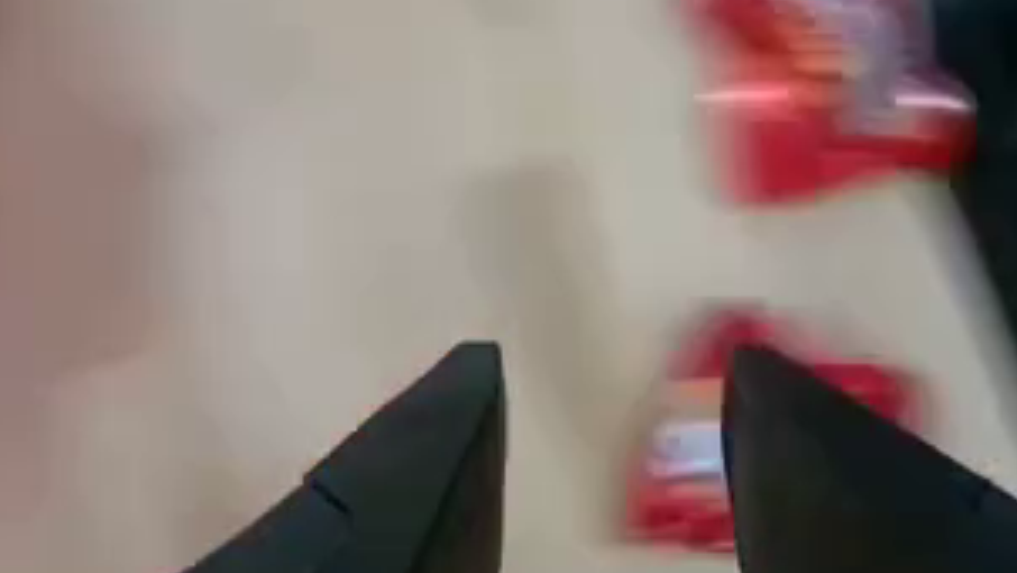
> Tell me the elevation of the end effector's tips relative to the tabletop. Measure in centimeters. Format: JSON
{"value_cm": 18.9}
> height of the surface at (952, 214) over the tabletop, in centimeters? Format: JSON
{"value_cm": 0.0}
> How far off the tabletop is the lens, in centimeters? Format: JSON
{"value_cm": 29.8}
